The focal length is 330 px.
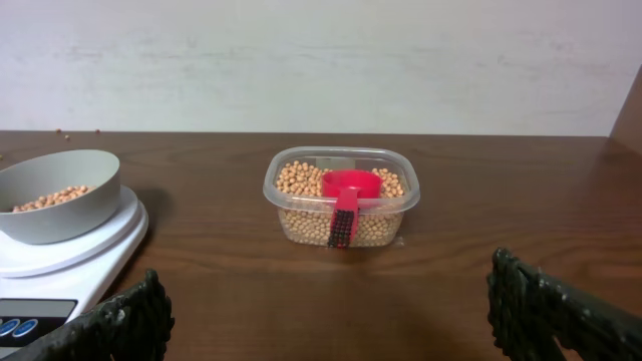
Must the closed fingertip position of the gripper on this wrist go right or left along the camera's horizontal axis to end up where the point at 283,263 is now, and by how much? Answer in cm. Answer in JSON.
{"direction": "left", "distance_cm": 3.5}

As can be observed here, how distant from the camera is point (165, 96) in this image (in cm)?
58.7

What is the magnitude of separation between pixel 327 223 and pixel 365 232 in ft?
0.136

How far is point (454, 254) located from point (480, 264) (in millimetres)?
26

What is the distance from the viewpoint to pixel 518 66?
21.72 inches

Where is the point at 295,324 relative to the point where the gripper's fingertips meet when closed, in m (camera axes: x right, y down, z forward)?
(-0.019, 0.088, 0.179)

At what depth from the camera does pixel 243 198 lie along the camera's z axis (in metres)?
0.434

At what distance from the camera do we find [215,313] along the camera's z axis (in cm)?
28.2

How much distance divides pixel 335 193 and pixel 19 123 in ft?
2.188

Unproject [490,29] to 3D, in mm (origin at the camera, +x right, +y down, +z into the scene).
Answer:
(279, -242, 523)

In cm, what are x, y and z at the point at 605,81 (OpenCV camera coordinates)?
(50.2, -17.0, 56.3)

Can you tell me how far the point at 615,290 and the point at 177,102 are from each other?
2.158 feet

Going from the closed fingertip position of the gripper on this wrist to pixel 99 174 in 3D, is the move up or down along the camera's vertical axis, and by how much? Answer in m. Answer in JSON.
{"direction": "up", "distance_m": 0.039}

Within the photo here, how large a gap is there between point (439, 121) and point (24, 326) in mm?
616

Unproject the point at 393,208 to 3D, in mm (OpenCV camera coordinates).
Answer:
(70, 27, 302)

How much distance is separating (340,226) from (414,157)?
0.316 metres

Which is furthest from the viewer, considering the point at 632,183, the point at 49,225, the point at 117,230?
the point at 632,183

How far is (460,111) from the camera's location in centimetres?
59.5

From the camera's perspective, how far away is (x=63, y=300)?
0.267 m

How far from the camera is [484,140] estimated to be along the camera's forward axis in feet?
1.953

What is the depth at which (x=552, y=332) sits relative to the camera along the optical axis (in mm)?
67

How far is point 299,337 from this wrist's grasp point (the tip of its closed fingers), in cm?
19.4

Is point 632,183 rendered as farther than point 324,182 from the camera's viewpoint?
Yes

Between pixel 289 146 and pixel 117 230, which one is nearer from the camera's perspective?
pixel 117 230

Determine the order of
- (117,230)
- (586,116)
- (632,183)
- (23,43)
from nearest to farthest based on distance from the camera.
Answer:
(117,230), (632,183), (23,43), (586,116)

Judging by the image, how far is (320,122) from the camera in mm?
609

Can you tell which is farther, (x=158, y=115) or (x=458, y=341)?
(x=158, y=115)
